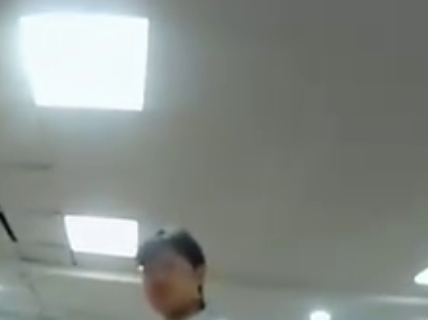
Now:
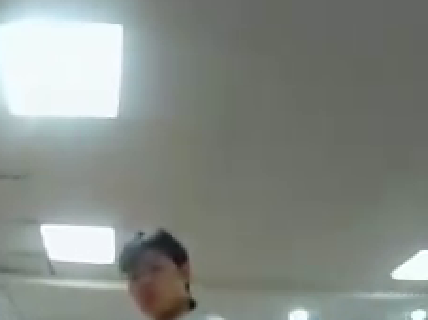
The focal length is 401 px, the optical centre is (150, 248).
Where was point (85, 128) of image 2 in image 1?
[110, 121]
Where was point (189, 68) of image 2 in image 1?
[215, 63]
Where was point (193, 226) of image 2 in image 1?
[216, 222]
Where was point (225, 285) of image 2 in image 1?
[246, 282]
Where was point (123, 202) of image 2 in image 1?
[147, 195]
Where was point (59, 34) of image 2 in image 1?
[84, 26]
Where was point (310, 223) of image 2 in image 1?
[334, 223]
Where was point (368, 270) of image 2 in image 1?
[391, 273]
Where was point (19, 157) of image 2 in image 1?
[44, 147]
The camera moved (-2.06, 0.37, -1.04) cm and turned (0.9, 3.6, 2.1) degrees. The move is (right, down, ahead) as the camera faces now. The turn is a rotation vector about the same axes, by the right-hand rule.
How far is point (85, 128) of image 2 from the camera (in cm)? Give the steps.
Same point in image 1: (110, 121)
Lens distortion: too large to triangulate
Depth by eye ≈ 216.1 cm
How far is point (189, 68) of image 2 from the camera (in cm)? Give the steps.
Same point in image 1: (215, 63)
Lens distortion: too large to triangulate
Depth by eye ≈ 178.9 cm
